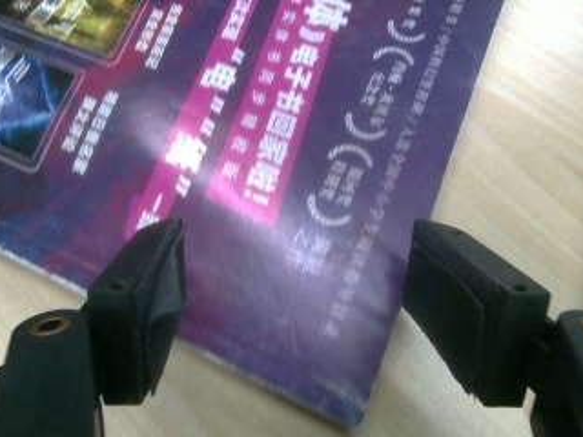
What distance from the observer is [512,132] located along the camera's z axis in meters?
0.14

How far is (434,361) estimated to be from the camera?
0.12m

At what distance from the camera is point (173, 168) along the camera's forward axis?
0.414 feet

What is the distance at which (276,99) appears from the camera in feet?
0.45

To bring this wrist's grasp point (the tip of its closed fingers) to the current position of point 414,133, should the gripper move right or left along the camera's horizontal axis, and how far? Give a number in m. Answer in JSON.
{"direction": "right", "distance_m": 0.041}

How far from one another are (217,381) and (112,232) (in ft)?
0.17

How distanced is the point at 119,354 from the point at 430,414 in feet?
0.28

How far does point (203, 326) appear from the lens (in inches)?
4.34

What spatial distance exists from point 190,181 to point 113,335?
7.0 cm

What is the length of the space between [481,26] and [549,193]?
6.7cm

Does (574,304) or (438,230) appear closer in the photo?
(438,230)

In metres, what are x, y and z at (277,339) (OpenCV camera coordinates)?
(-0.004, 0.034, 0.111)

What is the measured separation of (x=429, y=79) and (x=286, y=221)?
0.242ft

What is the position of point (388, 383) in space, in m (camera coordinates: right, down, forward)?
(0.027, 0.046, 0.112)

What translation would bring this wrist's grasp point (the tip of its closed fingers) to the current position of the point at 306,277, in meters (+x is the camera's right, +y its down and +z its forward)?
(0.005, 0.011, 0.005)

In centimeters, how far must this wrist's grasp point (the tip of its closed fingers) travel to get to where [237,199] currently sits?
2.2

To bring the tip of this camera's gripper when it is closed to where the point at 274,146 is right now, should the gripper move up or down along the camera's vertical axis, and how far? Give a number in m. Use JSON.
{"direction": "up", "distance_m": 0.030}

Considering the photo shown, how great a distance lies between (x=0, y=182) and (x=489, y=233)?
0.16 meters

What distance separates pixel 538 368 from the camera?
67 mm

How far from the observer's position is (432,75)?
14.4 cm

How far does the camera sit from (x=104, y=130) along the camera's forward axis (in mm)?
129

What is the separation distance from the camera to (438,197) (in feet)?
0.44

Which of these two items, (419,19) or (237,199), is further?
(419,19)

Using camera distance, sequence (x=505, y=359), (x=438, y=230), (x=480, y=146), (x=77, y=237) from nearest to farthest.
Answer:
(x=505, y=359), (x=438, y=230), (x=77, y=237), (x=480, y=146)

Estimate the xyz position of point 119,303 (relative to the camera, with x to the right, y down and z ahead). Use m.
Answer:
(-0.027, 0.013, 0.060)

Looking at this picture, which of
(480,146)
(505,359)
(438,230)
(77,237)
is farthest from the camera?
(480,146)

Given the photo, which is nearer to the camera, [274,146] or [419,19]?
[274,146]
